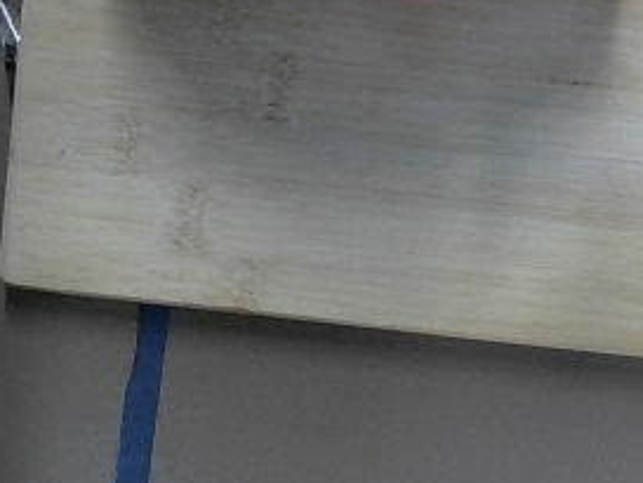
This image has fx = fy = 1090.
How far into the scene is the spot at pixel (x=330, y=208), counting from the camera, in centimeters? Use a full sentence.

In camera coordinates, the spot at pixel (x=330, y=208) has a depth of 30.1 cm.

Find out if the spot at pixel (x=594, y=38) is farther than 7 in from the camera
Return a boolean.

true

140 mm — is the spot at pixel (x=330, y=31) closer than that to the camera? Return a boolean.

false

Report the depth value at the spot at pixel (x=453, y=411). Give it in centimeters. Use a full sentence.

The spot at pixel (x=453, y=411) has a depth from the camera of 31.7 cm.

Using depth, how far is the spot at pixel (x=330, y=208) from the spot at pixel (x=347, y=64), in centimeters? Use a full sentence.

Measured in 3D, the distance from the spot at pixel (x=330, y=208) to the spot at pixel (x=347, y=64) is 3.9 cm.

